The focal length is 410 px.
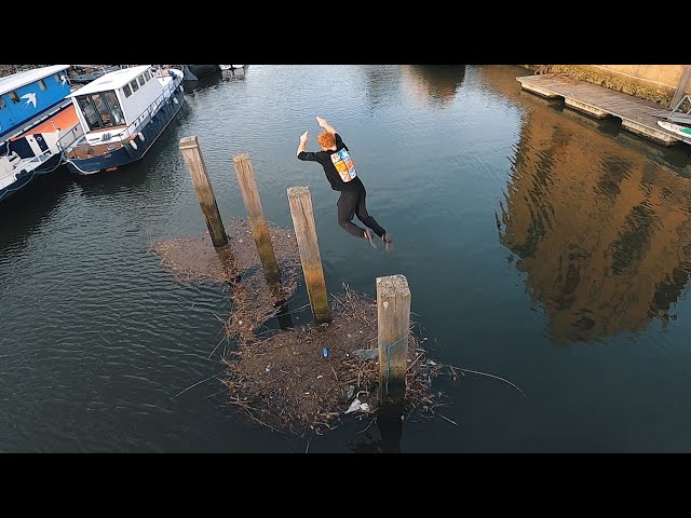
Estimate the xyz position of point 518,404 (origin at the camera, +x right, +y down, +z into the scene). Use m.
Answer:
(3.64, 3.05, 8.62)

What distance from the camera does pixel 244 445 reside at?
799 cm

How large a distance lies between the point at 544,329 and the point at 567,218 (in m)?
5.96

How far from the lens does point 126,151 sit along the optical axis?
19609 millimetres

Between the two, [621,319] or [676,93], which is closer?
[621,319]

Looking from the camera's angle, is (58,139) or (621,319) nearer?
(621,319)

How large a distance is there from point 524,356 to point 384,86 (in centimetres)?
2637

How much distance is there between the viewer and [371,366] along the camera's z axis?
28.9 ft

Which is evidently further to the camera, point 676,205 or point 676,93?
point 676,93

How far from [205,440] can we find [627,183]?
17.6 m

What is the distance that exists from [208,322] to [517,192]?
12520mm

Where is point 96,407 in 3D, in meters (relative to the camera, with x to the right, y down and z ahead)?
(-5.34, 3.18, 8.81)

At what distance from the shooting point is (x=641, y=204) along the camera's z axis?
1513cm

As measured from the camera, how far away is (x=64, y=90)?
27.1m

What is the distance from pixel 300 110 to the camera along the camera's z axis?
85.9 ft

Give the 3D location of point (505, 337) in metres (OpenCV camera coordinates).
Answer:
(3.94, 1.92, 10.10)

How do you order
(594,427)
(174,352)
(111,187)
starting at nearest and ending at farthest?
(594,427) < (174,352) < (111,187)

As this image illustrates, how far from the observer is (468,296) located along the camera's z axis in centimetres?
1134

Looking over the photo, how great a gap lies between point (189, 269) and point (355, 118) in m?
16.0

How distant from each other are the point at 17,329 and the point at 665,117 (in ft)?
88.0

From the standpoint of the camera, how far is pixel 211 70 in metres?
39.7

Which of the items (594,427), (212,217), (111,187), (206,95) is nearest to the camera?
(594,427)

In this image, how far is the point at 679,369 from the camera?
30.1 ft
